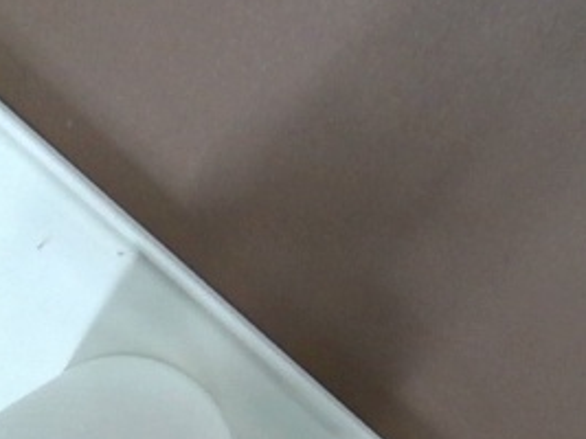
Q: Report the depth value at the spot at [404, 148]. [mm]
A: 215 mm.
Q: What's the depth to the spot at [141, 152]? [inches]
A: About 8.8 in.
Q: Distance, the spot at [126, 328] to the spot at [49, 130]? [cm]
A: It comes to 5.5 cm.
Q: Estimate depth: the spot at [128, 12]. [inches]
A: About 8.5 in.
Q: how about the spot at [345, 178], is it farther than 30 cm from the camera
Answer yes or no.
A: no
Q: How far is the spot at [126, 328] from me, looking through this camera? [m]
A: Approximately 0.229 m.
